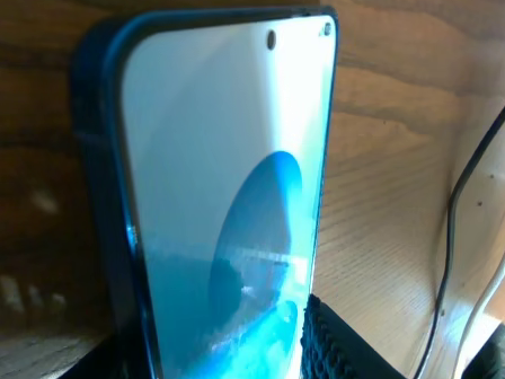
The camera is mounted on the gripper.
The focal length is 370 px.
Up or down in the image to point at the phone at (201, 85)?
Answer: up
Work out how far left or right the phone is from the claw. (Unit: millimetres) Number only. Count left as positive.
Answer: 5
